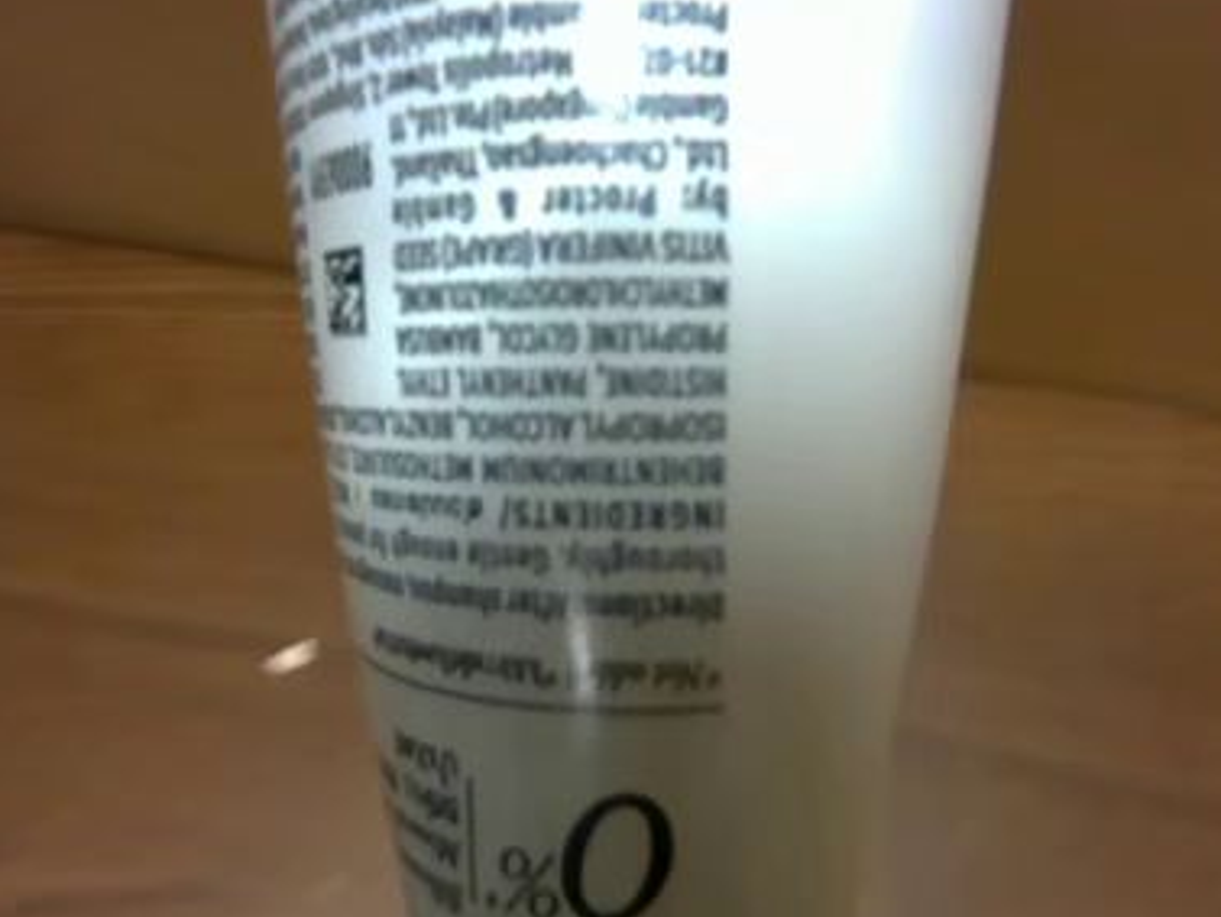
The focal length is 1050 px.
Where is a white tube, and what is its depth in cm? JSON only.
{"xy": [642, 108], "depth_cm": 4.9}
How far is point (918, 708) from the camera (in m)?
0.399
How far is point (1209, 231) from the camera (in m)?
0.370
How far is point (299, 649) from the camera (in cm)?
40.3
